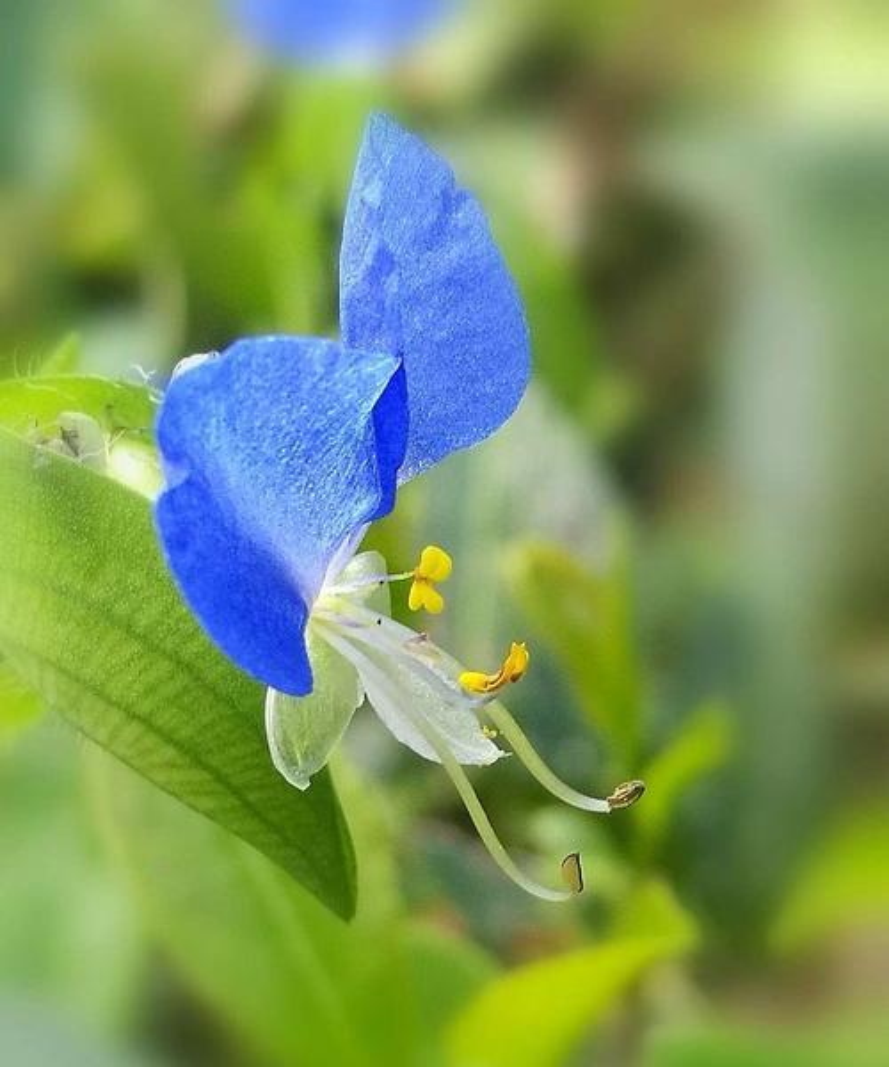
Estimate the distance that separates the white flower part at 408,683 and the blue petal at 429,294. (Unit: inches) That's roughly 0.5 inches.
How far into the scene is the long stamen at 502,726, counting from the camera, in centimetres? The long stamen at 502,726 sits about 8.3 centimetres away.
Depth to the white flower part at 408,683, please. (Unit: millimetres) It's 83 millimetres away.
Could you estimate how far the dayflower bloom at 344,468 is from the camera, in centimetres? The camera is 7.8 centimetres from the dayflower bloom at 344,468.
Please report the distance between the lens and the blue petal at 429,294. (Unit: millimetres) 82 millimetres, roughly.
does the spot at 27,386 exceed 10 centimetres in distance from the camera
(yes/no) No
